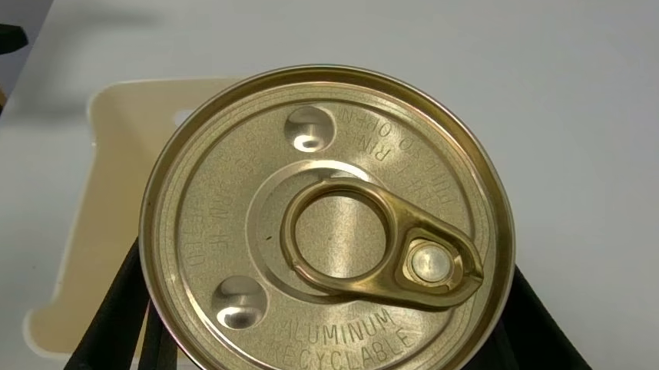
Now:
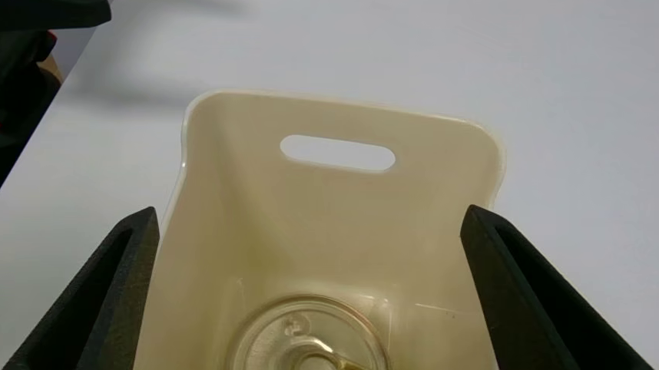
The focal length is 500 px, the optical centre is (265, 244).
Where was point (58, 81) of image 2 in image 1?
[0, 106]
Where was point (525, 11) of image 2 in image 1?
out of view
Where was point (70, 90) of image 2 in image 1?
[12, 111]
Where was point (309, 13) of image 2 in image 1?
[217, 15]
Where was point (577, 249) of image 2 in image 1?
hidden
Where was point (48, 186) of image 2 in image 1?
[2, 197]
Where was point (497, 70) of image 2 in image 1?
[385, 40]
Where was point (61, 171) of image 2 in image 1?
[11, 183]
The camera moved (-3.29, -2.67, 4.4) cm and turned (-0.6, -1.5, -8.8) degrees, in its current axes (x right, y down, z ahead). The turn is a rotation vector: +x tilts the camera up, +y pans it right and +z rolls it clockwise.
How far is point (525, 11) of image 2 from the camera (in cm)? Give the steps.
Same point in image 1: out of view, so can't triangulate
Depth ≈ 38.4 cm
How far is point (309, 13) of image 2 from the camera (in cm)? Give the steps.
Same point in image 1: (217, 15)
Lens distortion: small
With the camera's turn undone = (217, 15) rotated by (0.6, 1.5, 8.8) degrees = (266, 5)
Shift in x = 266 − 309 = -43 px
Pixels from centre = 266 − 265 = 1 px
Depth = (focal length × move right − pixels from centre × move ahead) / shift = (500 × (-3.29) − 1 × 4.4) / (-43) = (-1645 − 4.4) / (-43) = -1649.4 / (-43) = 38.4 cm
